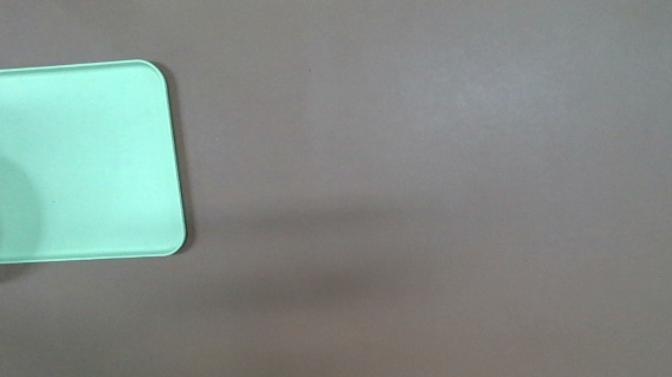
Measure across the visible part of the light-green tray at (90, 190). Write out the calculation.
Physical span ≈ 26.8 cm
Opposite edges: (83, 65), (93, 257)
Span in the image = sqrt((93 - 83)^2 + (257 - 65)^2) = 192 px
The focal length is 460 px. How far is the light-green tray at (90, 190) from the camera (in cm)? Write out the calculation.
Distance from the camera = focal length * physical span / span in the image = 460 * 26.8 / 192 = 64.2 cm
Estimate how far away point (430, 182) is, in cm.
61.3
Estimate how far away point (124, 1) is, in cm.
59.6
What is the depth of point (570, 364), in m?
0.646
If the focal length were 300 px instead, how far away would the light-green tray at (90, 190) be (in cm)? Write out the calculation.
Distance from the camera = focal length * physical span / span in the image = 300 * 26.8 / 192 = 41.9 cm
